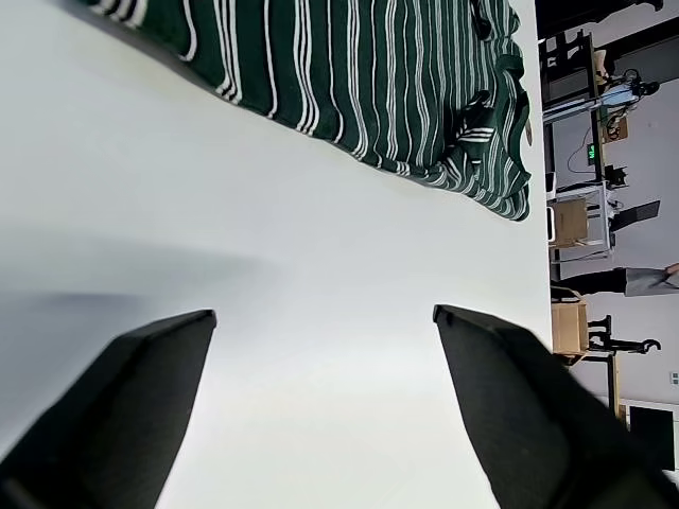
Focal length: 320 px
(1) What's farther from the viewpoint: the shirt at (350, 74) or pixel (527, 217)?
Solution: Pixel (527, 217) is further.
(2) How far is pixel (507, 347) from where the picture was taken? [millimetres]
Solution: Somewhere near 66 mm.
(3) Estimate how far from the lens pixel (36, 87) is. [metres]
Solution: Roughly 0.090 m from the viewpoint.
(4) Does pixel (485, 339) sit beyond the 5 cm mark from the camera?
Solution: Yes
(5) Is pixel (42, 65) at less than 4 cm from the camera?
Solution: No
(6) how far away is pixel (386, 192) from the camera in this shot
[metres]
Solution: 0.211 m.
